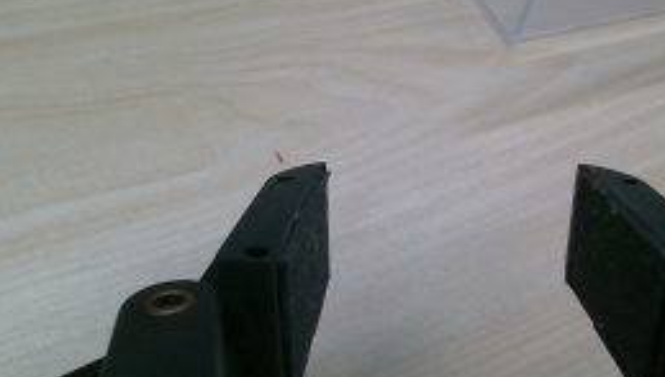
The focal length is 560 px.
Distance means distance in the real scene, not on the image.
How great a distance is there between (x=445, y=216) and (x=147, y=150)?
81 mm

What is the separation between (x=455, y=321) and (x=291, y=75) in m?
0.09

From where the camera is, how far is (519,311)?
0.443 feet

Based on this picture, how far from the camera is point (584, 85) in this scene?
181mm

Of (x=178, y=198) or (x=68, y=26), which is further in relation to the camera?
(x=68, y=26)

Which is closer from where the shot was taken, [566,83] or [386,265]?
[386,265]

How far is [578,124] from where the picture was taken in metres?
0.17

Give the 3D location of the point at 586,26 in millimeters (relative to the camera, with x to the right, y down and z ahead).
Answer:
(93, -59, 195)

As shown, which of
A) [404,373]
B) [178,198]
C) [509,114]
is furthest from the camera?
[509,114]

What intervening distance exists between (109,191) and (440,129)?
0.09 metres

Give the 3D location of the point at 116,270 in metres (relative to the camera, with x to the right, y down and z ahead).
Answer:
(-0.049, 0.019, 0.136)

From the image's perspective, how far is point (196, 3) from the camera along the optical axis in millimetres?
187

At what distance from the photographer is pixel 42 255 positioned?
0.14 m

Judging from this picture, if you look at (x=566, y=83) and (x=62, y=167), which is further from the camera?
(x=566, y=83)

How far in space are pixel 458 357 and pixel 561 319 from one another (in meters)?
0.03

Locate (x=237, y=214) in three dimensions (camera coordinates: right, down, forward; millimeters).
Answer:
(-23, 7, 146)

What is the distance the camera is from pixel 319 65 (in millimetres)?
176

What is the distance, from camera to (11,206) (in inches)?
5.65

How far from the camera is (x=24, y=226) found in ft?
0.46

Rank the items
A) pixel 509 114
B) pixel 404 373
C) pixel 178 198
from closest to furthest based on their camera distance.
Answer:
pixel 404 373
pixel 178 198
pixel 509 114

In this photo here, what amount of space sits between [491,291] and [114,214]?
0.10 metres

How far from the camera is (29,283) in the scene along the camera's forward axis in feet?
0.44

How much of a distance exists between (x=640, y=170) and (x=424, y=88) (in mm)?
72
